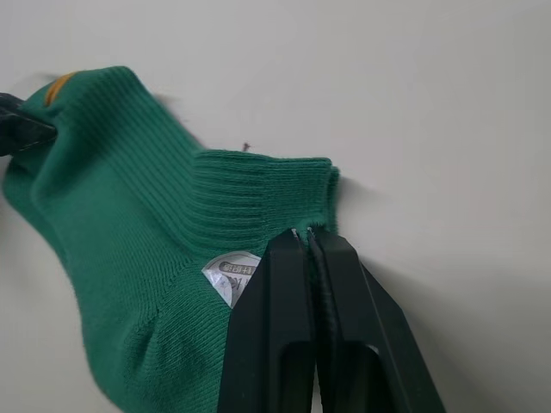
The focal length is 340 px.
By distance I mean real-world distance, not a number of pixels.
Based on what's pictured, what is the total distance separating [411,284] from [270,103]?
0.084 meters

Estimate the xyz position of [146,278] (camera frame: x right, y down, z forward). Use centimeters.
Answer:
(-4.1, 2.4, 10.7)

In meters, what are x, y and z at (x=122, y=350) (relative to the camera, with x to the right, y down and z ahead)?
(-0.044, 0.042, 0.096)

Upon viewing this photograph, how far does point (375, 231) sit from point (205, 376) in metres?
0.066

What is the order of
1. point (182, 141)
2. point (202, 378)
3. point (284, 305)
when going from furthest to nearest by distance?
point (182, 141) > point (202, 378) > point (284, 305)

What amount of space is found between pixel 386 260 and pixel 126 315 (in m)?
0.082

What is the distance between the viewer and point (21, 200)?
0.160 metres

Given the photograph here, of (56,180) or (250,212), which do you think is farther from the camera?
(56,180)

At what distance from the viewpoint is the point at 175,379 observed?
3.59 inches

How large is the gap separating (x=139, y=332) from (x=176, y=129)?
0.076 meters

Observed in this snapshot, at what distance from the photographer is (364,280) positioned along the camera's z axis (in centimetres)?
6.8

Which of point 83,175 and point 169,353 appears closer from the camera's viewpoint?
point 169,353

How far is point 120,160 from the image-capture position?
0.135 meters

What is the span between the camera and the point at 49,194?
0.148 meters

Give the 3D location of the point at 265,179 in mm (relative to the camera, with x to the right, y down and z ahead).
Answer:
(-3, -8, 104)

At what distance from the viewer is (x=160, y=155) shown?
0.128 meters

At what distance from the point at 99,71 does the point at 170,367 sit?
11.3cm

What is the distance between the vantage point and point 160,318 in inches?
3.79

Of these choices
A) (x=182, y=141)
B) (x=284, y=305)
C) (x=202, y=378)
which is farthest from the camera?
(x=182, y=141)

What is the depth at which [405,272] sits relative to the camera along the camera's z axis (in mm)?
101

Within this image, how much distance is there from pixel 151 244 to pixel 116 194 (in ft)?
0.107

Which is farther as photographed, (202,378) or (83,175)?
(83,175)

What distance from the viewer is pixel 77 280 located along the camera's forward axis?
126 millimetres
